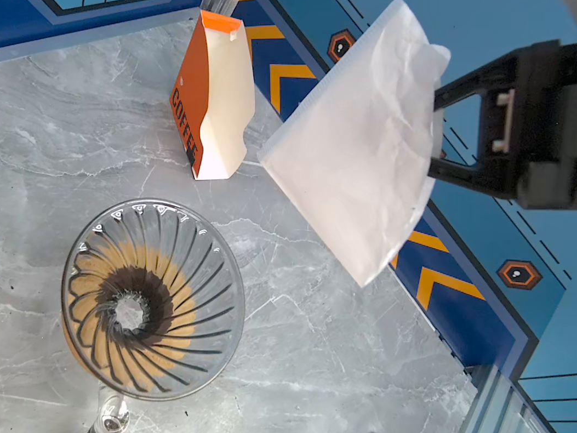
Q: Which is nearer in depth, point (337, 311) or point (501, 120)?
A: Point (501, 120).
Q: In this picture, how far from the camera is point (547, 131)?
A: 20.1 centimeters.
Q: Depth reading at point (452, 220)?
A: 64.0 centimeters.
Q: Along the viewing direction, how far away is point (509, 211)?
A: 60.0 centimeters.
Q: Can you tell how far point (132, 118) is from the camera?
A: 45.9 centimeters.
Q: How long would a straight line from point (452, 220) to point (140, 241) be?
A: 52.6 centimeters.
Q: What's the camera's distance to point (140, 241)?
A: 22.7 centimeters.
